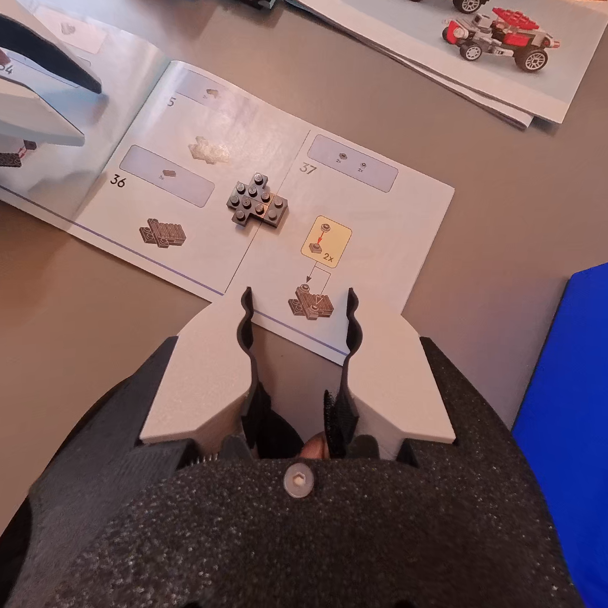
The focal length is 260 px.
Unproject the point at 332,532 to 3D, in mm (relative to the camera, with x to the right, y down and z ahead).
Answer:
(5, 39, 43)

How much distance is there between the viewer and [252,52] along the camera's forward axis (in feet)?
0.540

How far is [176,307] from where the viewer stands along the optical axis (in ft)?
0.477

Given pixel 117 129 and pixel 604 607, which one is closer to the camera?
pixel 604 607

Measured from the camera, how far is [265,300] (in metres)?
0.146

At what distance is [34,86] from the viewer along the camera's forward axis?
159mm

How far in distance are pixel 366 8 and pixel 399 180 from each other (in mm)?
120

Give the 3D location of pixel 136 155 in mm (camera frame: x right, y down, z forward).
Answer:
(-101, -90, 155)

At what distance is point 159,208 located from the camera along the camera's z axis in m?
0.151

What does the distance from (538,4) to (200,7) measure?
0.222 metres

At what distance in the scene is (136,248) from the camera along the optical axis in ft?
0.486

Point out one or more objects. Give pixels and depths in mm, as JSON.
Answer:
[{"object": "booklet", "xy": [395, 210], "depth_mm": 154}]

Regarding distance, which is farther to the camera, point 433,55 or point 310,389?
point 433,55

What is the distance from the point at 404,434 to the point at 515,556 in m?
0.025

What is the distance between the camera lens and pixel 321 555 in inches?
1.62

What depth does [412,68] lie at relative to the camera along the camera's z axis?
165 millimetres

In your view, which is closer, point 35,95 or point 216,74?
point 35,95

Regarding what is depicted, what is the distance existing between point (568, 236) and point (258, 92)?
0.686 ft
